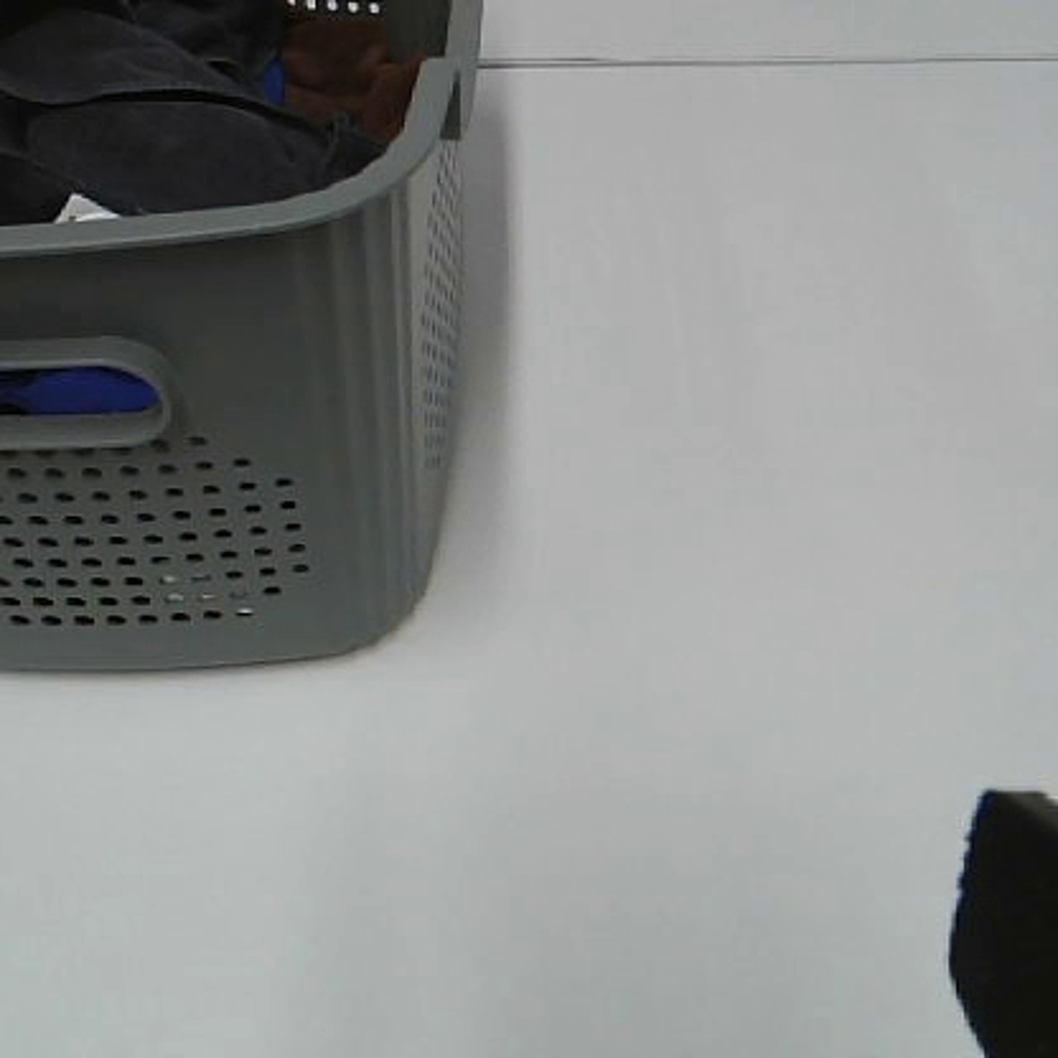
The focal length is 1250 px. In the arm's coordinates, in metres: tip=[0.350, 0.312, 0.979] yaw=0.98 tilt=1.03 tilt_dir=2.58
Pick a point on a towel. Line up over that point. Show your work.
Towel: pixel (87, 103)
Where the gripper would land: below the picture
Offset right in the picture ≈ -0.147 m
Offset up in the picture ≈ 0.386 m
Picture right, in the arm's axes = (cos(yaw), sin(yaw)) = (cos(0.98), sin(0.98)) = (0.557, 0.830)
Picture up, in the arm's axes = (-sin(yaw), cos(yaw)) = (-0.830, 0.557)
Move = offset right × picture right + offset up × picture up = -0.147 × (0.557, 0.830) + 0.386 × (-0.830, 0.557) = (-0.402, 0.093) m
New position = tip + move = (0.350, 0.312) + (-0.402, 0.093) = (-0.052, 0.405) m
Distance to move = √((-0.402)² + 0.093²) = 0.413 m
Lined up already (within 0.02 m)? 0.413 ≥ 0.02, so no
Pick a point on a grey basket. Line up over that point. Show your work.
Grey basket: pixel (291, 408)
Where the gripper would land: below the picture
Offset right in the picture ≈ -0.048 m
Offset up in the picture ≈ 0.188 m
Picture right, in the arm's axes = (cos(yaw), sin(yaw)) = (cos(0.98), sin(0.98)) = (0.557, 0.830)
Picture up, in the arm's axes = (-sin(yaw), cos(yaw)) = (-0.830, 0.557)
Move = offset right × picture right + offset up × picture up = -0.048 × (0.557, 0.830) + 0.188 × (-0.830, 0.557) = (-0.183, 0.065) m
New position = tip + move = (0.350, 0.312) + (-0.183, 0.065) = (0.167, 0.377) m
Distance to move = √((-0.183)² + 0.065²) = 0.194 m
Lined up already (within 0.02 m)? 0.194 ≥ 0.02, so no
